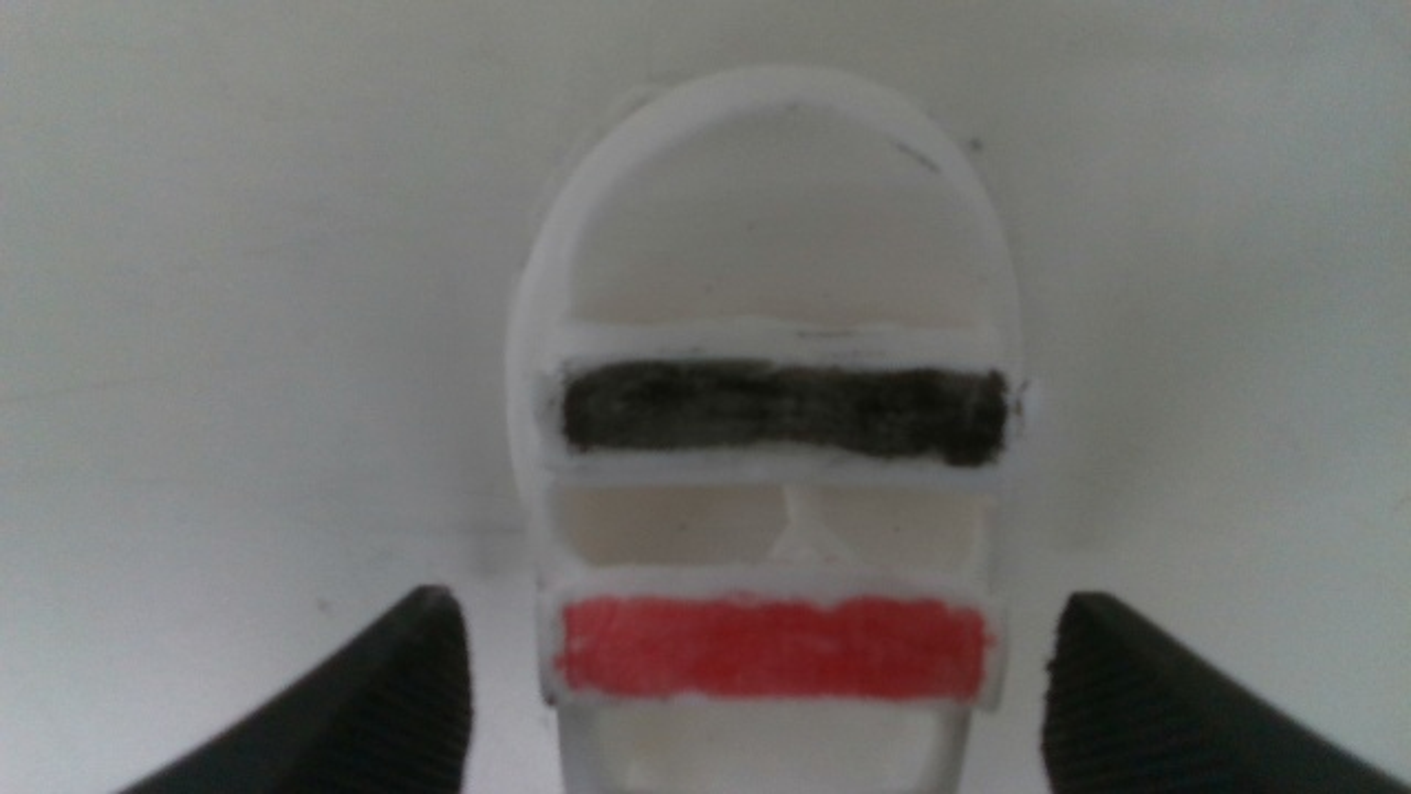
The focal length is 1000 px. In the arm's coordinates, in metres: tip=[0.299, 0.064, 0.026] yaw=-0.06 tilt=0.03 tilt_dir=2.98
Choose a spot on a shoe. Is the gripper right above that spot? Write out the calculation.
Shoe: pixel (768, 486)
Spot straight below the gripper: (761, 660)
Error right in the image ≈ -0.001 m
Error up in the image ≈ 0.025 m
Image right, in the arm's axes = (cos(yaw), sin(yaw)) = (cos(-0.06), sin(-0.06)) = (0.998, -0.060)
Image up, in the arm's axes = (-sin(yaw), cos(yaw)) = (0.060, 0.998)
Move = error right × image right + error up × image up = -0.001 × (0.998, -0.060) + 0.025 × (0.060, 0.998) = (0.001, 0.025) m
Target = tip + move = (0.299, 0.064) + (0.001, 0.025) = (0.300, 0.089) m
Length of the move = √(0.001² + 0.025²) = 0.025 m
Lined up (within 0.02 m)? 0.025 ≥ 0.02, so no
